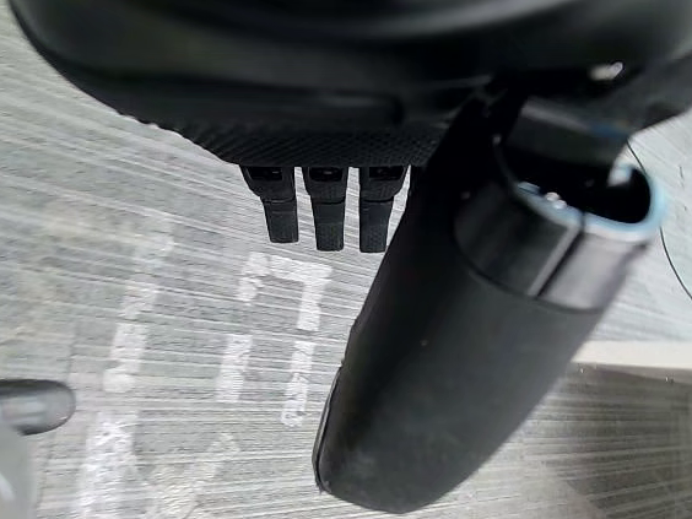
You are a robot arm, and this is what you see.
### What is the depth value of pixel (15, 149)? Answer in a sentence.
The estimated depth of pixel (15, 149) from the camera is 485 millimetres.

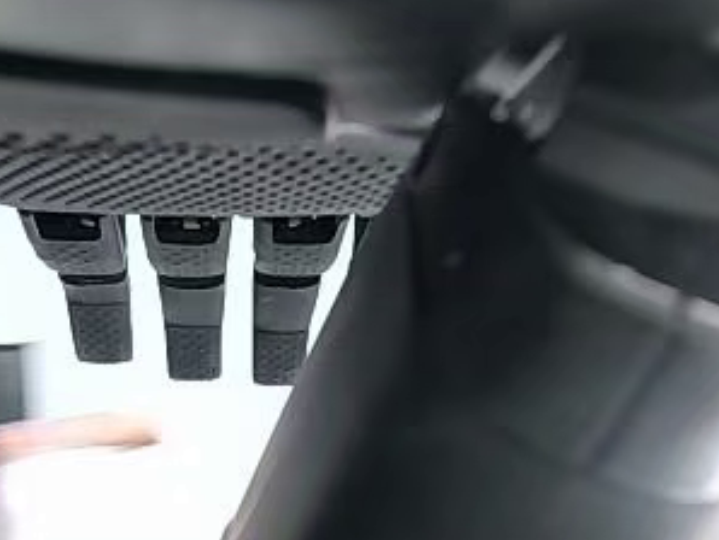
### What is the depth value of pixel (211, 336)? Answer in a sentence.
The estimated depth of pixel (211, 336) from the camera is 176 millimetres.

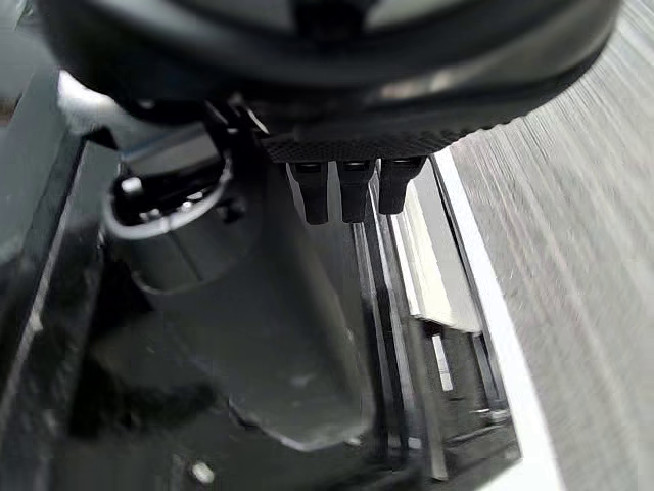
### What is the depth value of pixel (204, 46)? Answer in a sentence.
The estimated depth of pixel (204, 46) from the camera is 40 millimetres.

